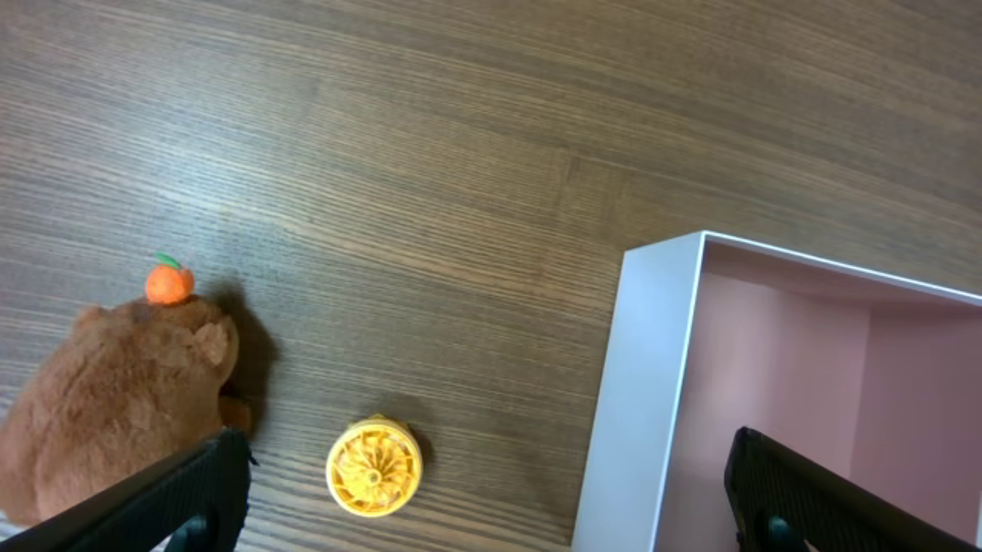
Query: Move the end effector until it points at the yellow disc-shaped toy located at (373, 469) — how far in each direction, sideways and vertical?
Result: Move 6.3 cm to the left and 14.0 cm down to align with the yellow disc-shaped toy located at (373, 469).
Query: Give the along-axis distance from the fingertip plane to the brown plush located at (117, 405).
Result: Roughly 8.8 cm ahead of the tips.
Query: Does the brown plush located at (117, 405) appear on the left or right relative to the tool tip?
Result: For the brown plush located at (117, 405), it's left.
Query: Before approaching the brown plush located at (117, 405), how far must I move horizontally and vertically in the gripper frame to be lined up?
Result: In the gripper's own frame, pointing the fingers straight at the brown plush located at (117, 405) calls for a shift of 15.4 cm to the left and 6.5 cm down.
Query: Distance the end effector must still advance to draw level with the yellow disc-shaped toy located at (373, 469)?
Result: Roughly 12.4 cm.
